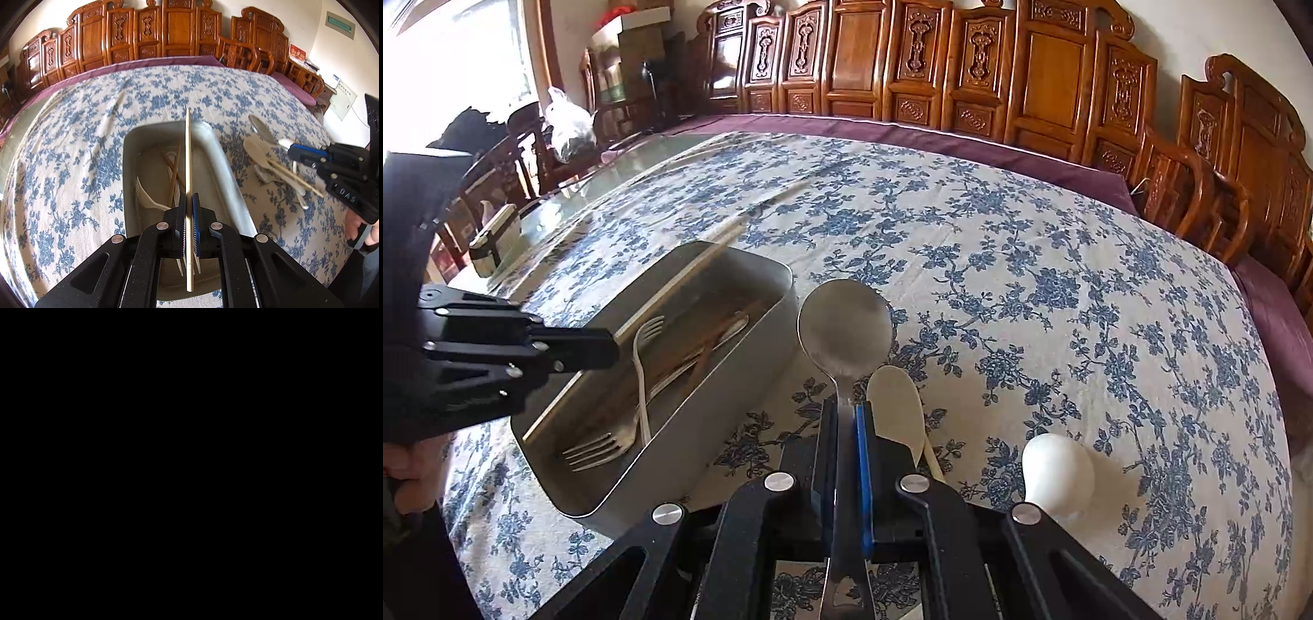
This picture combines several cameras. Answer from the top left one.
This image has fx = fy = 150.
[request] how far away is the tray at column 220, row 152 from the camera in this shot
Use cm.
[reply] around 17.8 cm
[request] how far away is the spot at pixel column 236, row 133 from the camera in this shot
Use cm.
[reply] around 27.8 cm
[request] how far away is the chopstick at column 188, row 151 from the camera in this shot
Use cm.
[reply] around 14.6 cm
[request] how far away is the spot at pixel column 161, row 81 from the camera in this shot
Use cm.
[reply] around 39.1 cm
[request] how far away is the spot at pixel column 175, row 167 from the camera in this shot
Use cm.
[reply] around 21.4 cm
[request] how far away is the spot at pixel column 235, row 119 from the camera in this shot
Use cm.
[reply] around 30.6 cm
